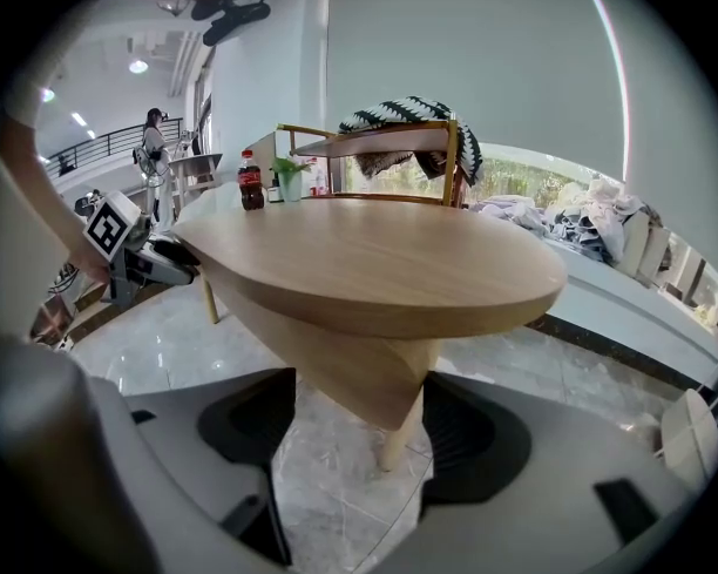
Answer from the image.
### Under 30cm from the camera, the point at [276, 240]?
Yes.

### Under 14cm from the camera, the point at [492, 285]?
Yes.

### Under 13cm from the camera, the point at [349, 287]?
Yes.

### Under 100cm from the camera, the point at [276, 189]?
Yes.

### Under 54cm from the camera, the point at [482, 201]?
No.

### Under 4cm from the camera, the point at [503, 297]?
No.

